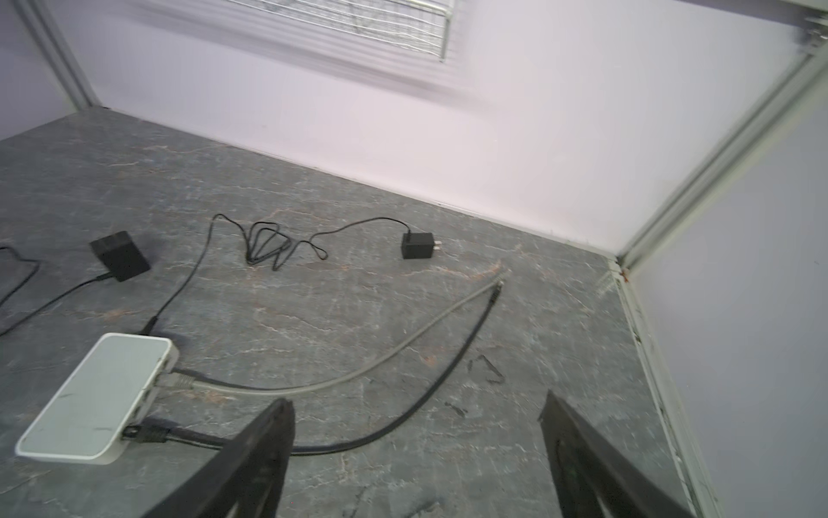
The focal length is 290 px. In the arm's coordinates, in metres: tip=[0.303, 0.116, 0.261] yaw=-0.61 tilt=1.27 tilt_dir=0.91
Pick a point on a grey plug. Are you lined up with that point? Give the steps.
Grey plug: pixel (180, 380)
Spot straight below the gripper: (375, 514)
Error right in the picture ≈ -0.210 m
Error up in the picture ≈ 0.094 m
Picture right, in the arm's axes = (cos(yaw), sin(yaw)) = (cos(-0.61), sin(-0.61)) = (0.820, -0.573)
Picture up, in the arm's axes = (-sin(yaw), cos(yaw)) = (0.573, 0.820)
Move = error right · picture right + error up · picture up = -0.210 · (0.820, -0.573) + 0.094 · (0.573, 0.820) = (-0.118, 0.197) m
Target = tip + move = (0.303, 0.116) + (-0.118, 0.197) = (0.185, 0.313) m
Length of the move = √((-0.118)² + 0.197²) = 0.230 m
Lined up (within 0.02 m)? 0.230 ≥ 0.02, so no
